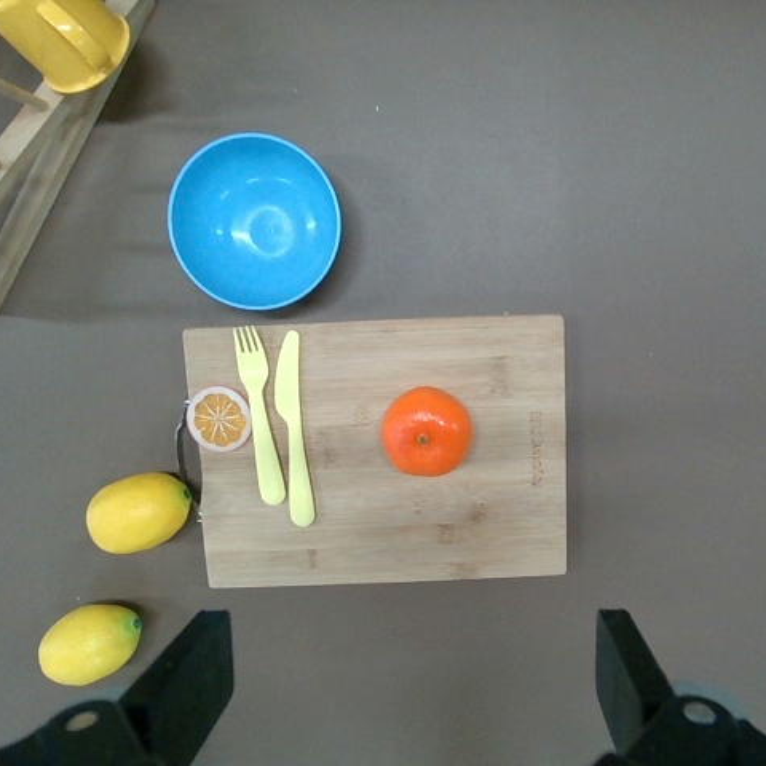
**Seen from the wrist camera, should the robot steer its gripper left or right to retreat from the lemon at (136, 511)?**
Right.

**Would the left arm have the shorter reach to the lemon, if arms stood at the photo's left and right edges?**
Yes.

